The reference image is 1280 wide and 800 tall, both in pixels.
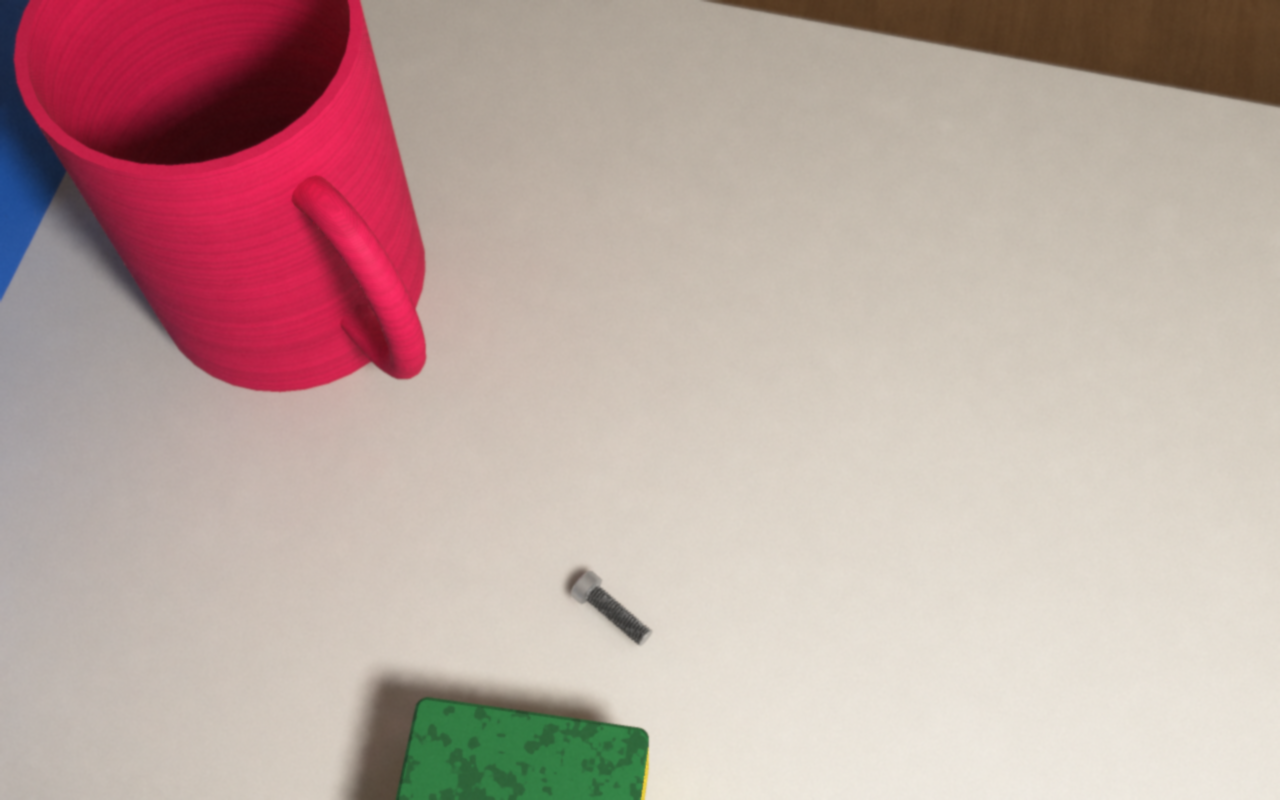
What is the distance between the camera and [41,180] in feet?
1.518

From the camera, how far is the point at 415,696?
15.77 inches

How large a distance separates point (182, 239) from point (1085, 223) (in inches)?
10.96

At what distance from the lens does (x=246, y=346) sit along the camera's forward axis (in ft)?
1.360

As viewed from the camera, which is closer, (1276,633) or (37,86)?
(37,86)

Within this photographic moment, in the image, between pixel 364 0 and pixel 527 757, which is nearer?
pixel 527 757

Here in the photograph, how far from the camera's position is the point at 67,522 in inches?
16.65

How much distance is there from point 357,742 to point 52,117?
0.595 feet

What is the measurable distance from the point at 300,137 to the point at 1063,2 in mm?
1157

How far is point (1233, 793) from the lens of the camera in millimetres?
389

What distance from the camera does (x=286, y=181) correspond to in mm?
353

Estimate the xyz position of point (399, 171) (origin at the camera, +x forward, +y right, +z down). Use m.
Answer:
(0.410, -0.068, -0.065)

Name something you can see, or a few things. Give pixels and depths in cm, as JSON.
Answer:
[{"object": "bolt", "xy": [609, 607], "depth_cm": 40.4}]

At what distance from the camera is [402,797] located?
1.145 ft

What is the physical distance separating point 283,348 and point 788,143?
17.9 centimetres

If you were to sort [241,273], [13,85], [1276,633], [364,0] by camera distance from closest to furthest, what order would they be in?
1. [241,273]
2. [1276,633]
3. [13,85]
4. [364,0]

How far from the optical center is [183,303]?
1.303 ft

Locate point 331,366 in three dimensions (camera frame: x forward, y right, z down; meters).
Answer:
(0.435, -0.092, -0.010)
